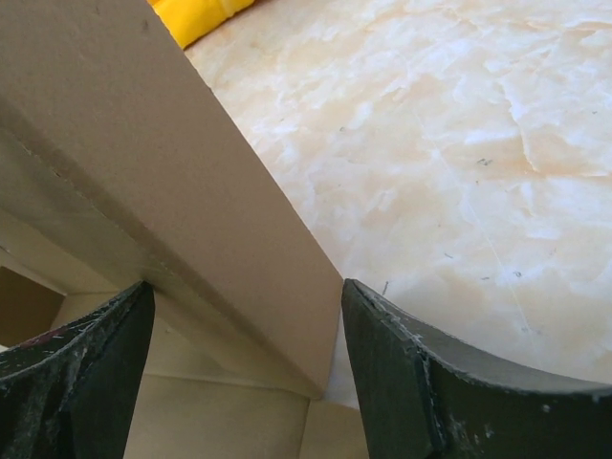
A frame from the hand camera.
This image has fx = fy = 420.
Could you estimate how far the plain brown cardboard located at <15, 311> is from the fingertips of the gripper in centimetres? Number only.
25.4
